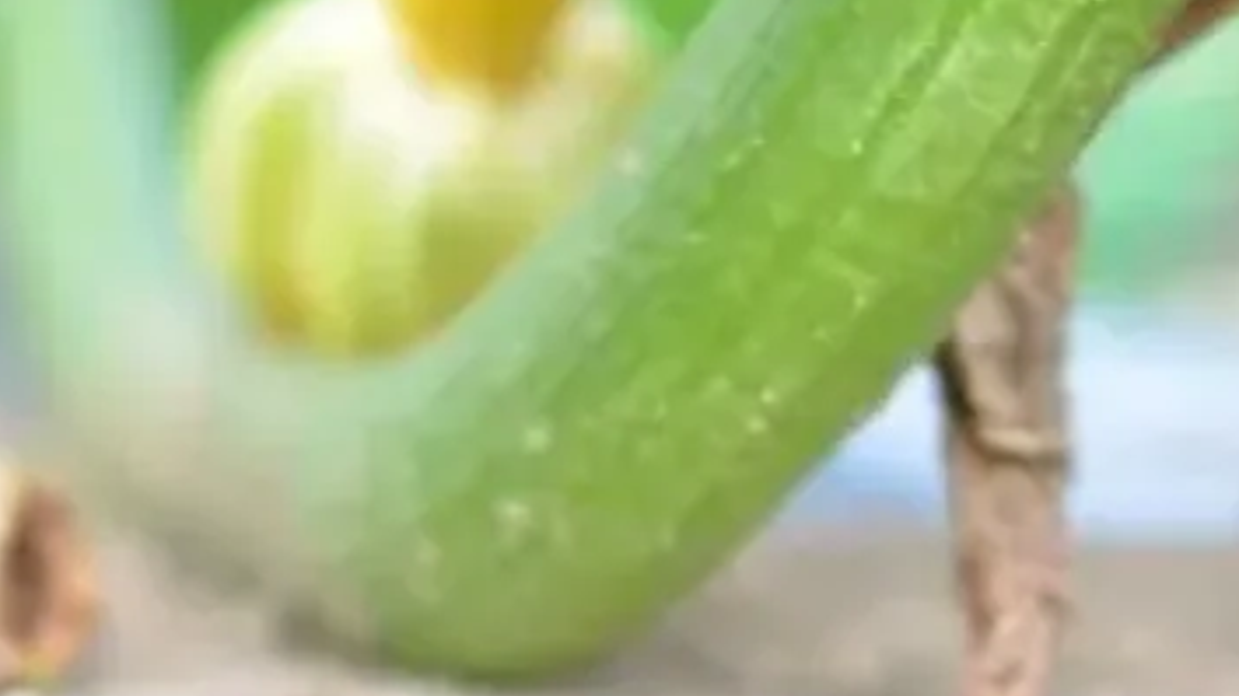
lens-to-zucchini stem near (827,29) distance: 46.2 centimetres.
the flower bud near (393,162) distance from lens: 59.4 centimetres.
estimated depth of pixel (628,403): 48.1 centimetres.
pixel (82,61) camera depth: 66.2 centimetres.
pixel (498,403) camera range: 49.5 centimetres.
